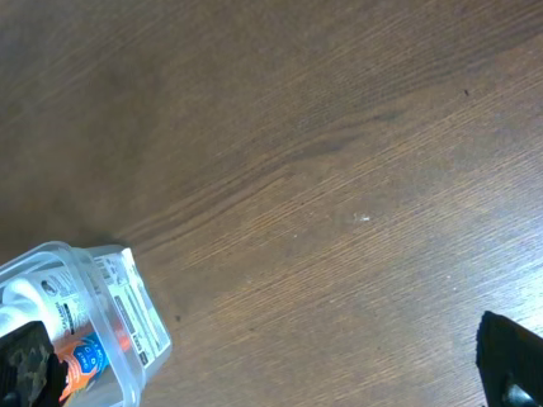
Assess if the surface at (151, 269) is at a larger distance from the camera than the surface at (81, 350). yes
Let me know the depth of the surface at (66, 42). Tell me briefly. 370 mm or so.
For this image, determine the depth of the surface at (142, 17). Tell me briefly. Its depth is about 359 mm.
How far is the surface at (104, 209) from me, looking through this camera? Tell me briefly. Its depth is about 370 mm.
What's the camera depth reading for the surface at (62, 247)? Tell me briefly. Maybe 271 mm.
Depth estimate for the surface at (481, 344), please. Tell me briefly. Looks like 87 mm.
